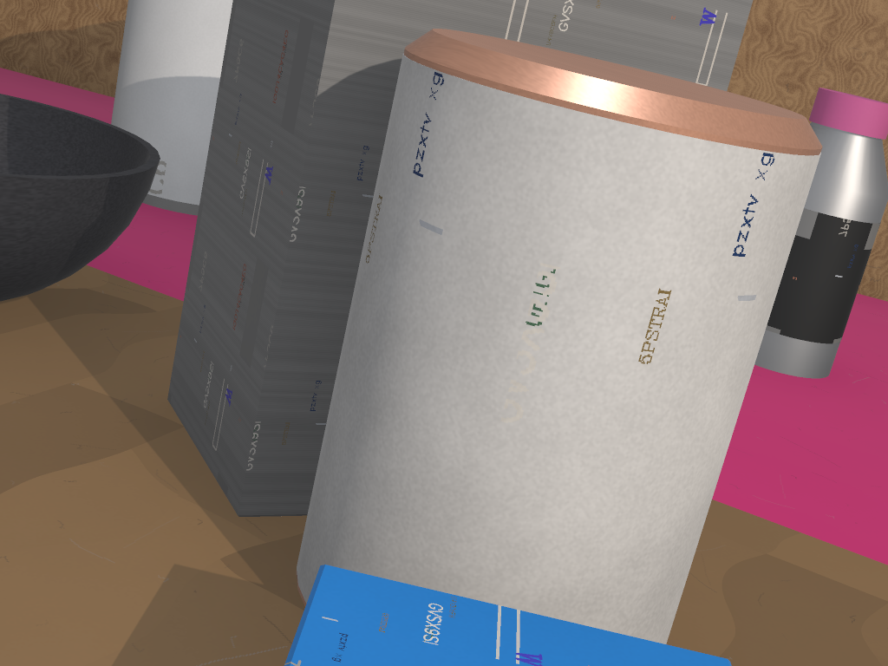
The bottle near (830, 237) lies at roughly 17.9 inches from the camera.
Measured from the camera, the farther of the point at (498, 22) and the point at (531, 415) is the point at (498, 22).
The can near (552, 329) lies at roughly 7.2 inches from the camera.
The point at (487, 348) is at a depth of 7.3 inches.
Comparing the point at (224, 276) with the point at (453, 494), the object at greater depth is the point at (224, 276).
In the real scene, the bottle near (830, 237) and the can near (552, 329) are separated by 12.0 inches, point to point.
